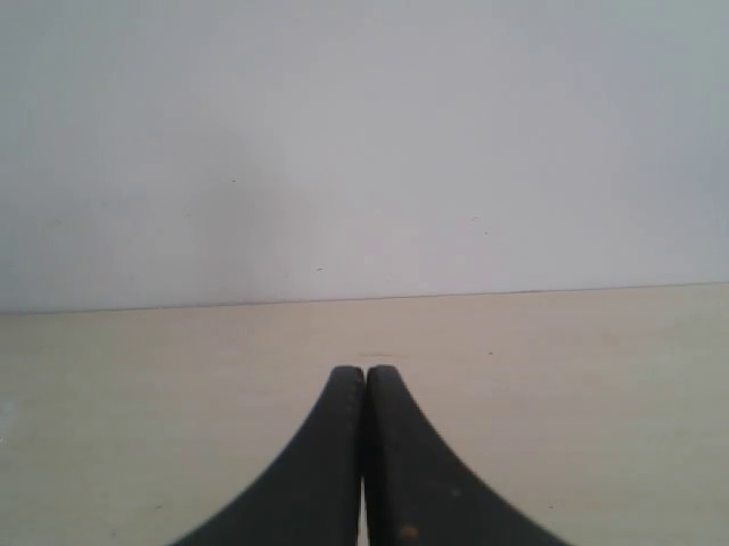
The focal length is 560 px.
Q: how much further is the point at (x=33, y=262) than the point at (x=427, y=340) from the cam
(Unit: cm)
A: 12.7 centimeters
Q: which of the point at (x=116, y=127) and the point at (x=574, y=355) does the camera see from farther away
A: the point at (x=116, y=127)
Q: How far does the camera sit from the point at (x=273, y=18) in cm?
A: 59.1 centimeters
